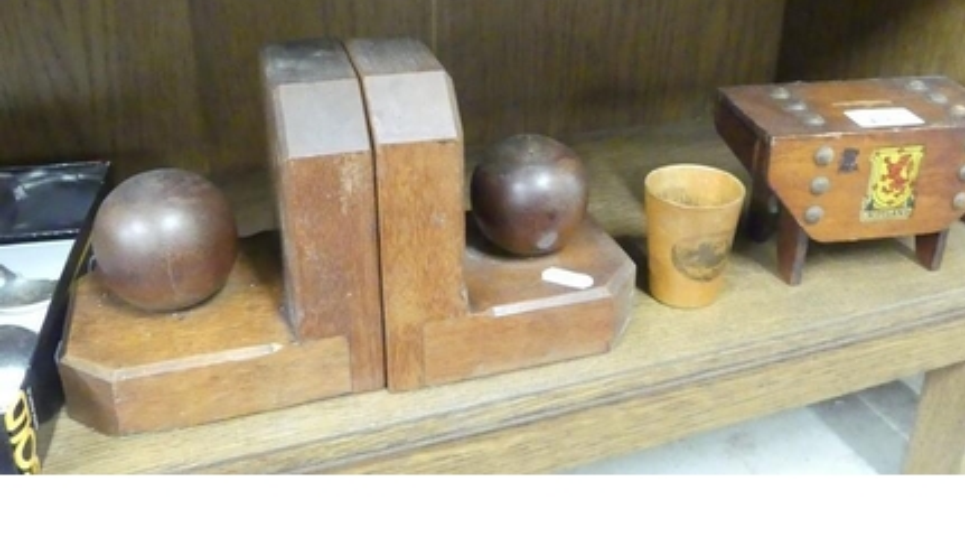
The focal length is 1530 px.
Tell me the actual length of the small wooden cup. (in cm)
6.8 centimetres
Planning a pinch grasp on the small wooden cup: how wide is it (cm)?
4.1 centimetres
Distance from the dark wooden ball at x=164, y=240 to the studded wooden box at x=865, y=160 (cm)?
33.1 centimetres
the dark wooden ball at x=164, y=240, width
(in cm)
6.1 centimetres
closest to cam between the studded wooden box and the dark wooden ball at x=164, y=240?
the dark wooden ball
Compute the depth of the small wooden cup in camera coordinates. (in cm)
72.5 centimetres
